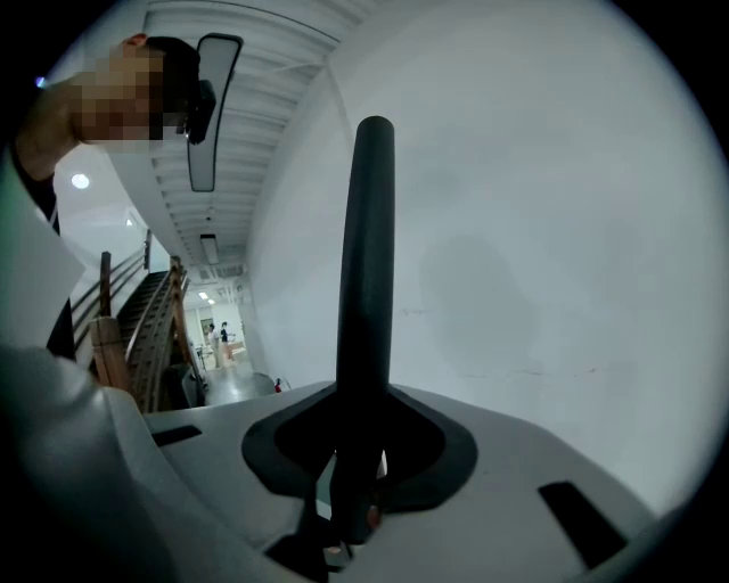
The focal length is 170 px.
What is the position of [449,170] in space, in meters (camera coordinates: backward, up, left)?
(-0.300, 0.259, -0.177)

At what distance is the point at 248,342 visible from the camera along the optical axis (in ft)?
10.102

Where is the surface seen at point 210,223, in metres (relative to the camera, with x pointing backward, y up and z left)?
(-1.928, 1.014, 2.296)

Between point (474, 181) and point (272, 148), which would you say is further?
point (272, 148)

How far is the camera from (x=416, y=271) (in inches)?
15.66

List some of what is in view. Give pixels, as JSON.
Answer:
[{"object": "nozzle", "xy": [367, 286]}]

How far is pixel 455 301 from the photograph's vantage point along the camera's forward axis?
0.336m

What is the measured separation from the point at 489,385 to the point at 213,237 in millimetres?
2900

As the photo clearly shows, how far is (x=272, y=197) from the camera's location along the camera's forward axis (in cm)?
125.6

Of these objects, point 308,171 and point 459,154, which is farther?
point 308,171

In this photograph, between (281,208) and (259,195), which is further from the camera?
(259,195)

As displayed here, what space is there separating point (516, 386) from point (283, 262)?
4.302 ft

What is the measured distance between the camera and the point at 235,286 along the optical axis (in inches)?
126.71

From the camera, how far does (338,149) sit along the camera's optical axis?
1.811 ft

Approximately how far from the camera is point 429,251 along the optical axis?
1.199ft

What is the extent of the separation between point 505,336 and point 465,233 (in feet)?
0.695

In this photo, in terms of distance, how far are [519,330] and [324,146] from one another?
3.083 ft

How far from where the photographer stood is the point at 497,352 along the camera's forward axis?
0.913 feet
